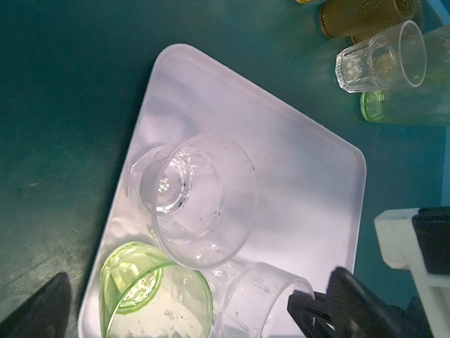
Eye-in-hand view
From fingertips to the tray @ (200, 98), what's the distance, in m?
0.191
